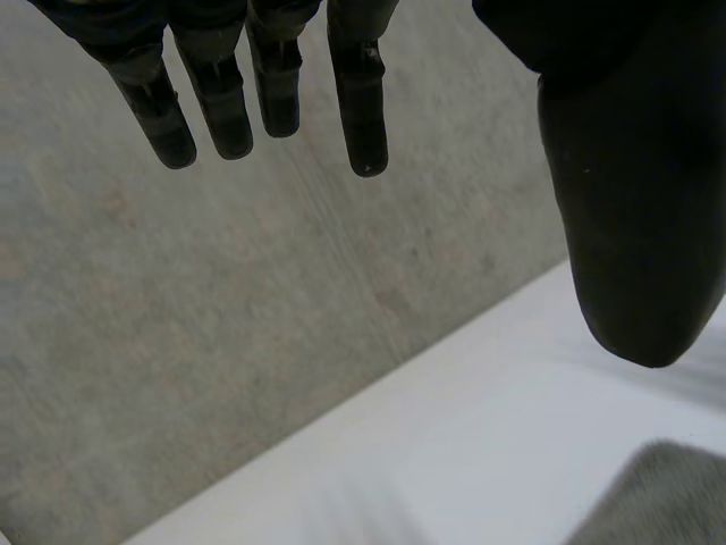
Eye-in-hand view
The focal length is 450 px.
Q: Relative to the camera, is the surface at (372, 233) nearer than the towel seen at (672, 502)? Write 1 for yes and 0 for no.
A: 0
